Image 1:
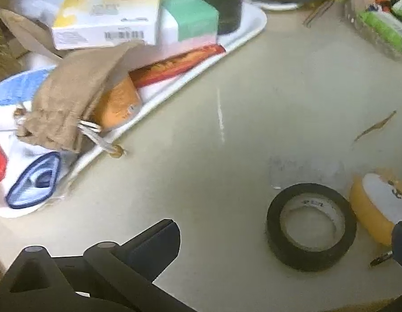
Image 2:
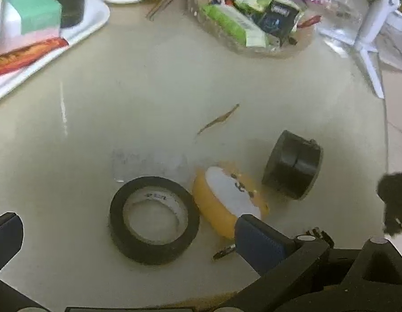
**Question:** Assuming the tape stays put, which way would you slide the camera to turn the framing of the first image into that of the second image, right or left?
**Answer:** Right

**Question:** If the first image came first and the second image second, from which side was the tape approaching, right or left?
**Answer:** Right

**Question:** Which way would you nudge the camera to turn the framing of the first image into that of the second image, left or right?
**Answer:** Right

